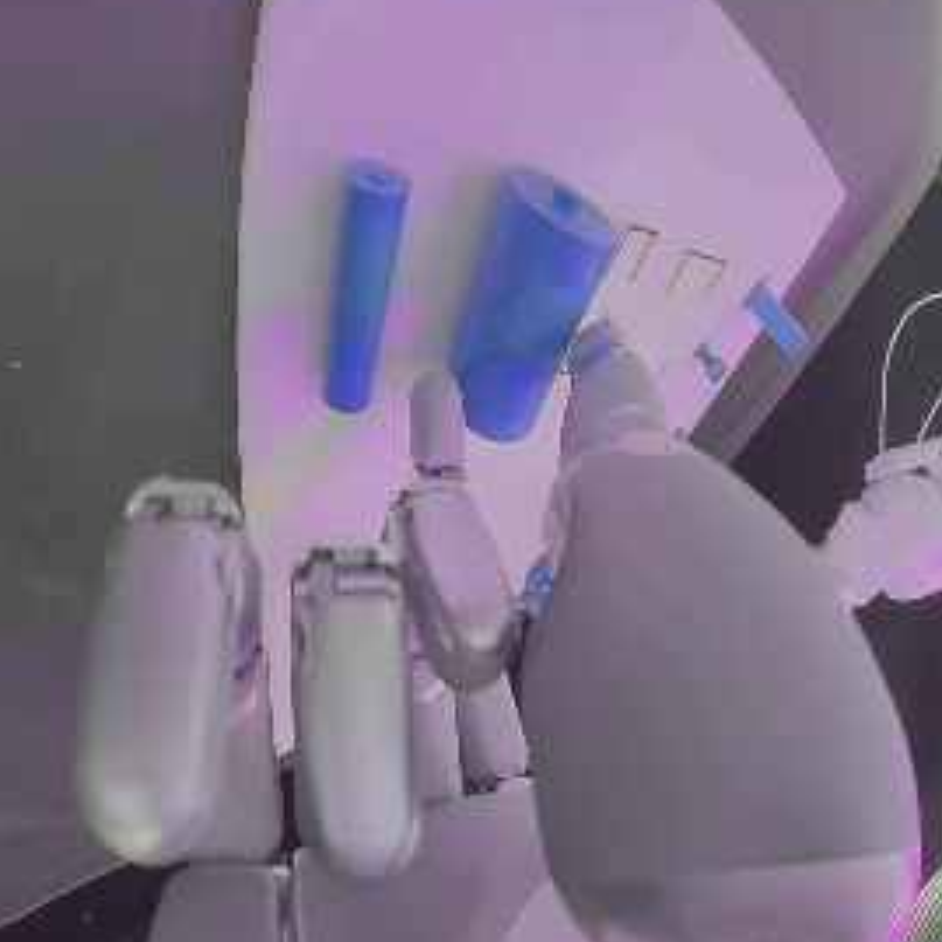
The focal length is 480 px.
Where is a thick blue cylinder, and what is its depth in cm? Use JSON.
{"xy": [544, 257], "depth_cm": 10.9}
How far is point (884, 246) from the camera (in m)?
0.545
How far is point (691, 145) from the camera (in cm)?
15.3
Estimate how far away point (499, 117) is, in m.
0.103
